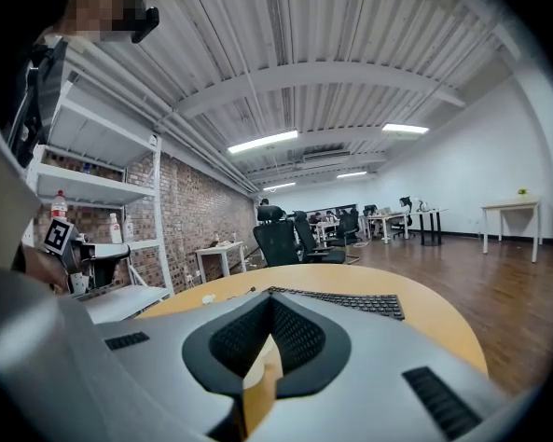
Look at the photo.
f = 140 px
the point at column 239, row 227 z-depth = 14.2 ft
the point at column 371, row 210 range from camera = 12.9 ft
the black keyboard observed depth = 1.1 ft
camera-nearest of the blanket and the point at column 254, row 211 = no blanket visible
